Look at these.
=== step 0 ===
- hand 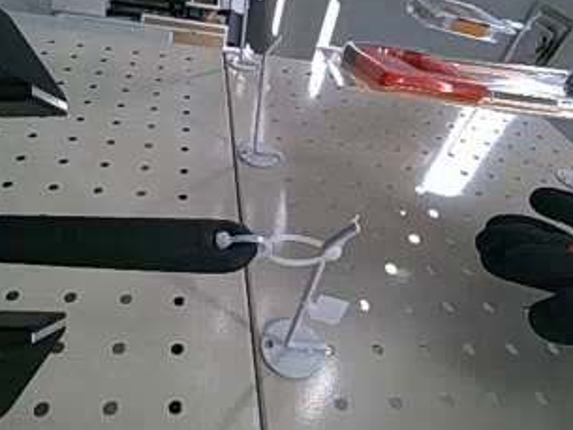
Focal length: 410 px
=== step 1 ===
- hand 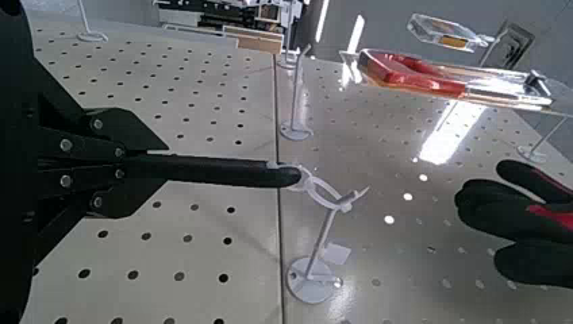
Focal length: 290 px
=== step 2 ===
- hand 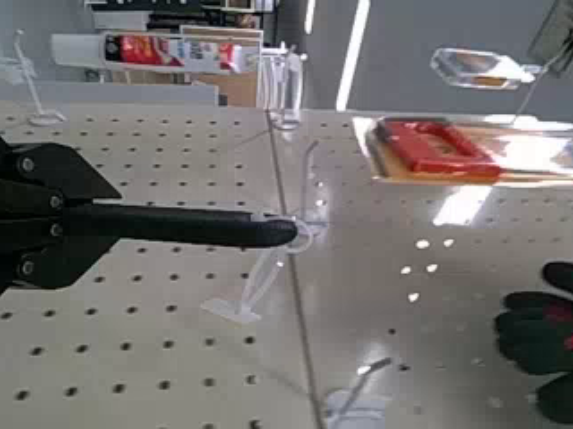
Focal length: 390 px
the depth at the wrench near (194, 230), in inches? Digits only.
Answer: 4.4
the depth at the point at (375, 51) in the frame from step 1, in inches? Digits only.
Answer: 13.3
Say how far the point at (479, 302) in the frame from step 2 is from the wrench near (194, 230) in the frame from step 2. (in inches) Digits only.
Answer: 11.7
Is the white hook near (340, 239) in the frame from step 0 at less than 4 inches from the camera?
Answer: No.
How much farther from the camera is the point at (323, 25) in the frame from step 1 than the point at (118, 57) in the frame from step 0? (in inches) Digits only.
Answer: 84.3
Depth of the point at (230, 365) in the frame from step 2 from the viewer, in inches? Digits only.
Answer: 10.5
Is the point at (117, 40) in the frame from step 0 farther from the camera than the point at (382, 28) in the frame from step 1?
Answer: No.
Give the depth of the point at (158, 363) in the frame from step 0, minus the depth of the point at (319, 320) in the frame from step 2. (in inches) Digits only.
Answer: -4.2
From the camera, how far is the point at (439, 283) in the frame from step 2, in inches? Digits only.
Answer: 13.4
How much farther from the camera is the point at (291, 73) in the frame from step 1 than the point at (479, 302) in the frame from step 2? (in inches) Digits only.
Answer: 4.3
